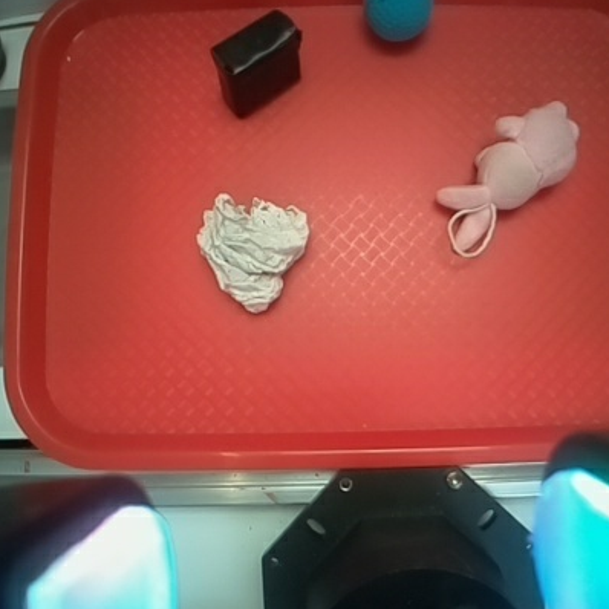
Input: the black box, width
(Unit: mm) Reply in plain English.
Output: Approximately 51 millimetres.
Input: how far apart the black box seen at column 256, row 60 and the ball seen at column 400, row 5
(Unit: mm) Reply in plain English.
Output: Estimated: 89 millimetres.
